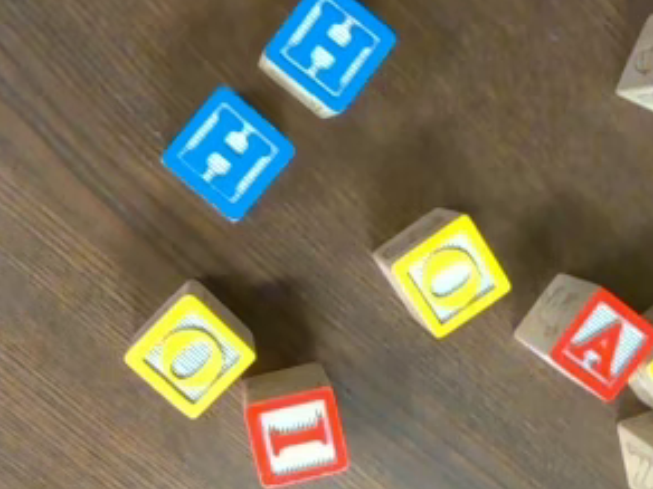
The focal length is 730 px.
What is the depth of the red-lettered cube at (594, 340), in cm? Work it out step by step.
Actual size ≈ 4.0 cm
Endpoints: (540, 300), (635, 370)
Size in pixels = sqrt((635 - 540)^2 + (370 - 300)^2) = 118 px
Distance from the camera = focal length * actual size / size in pixels = 730 * 4.0 / 118 = 24.7 cm
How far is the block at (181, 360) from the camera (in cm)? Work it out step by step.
Actual size ≈ 3.3 cm
Endpoints: (154, 388), (229, 313)
Size in pixels = sqrt((229 - 154)^2 + (388 - 313)^2) = 106 px
Distance from the camera = focal length * actual size / size in pixels = 730 * 3.3 / 106 = 22.7 cm
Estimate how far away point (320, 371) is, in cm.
25.4
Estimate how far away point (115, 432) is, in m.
0.261
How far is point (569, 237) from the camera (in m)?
0.269
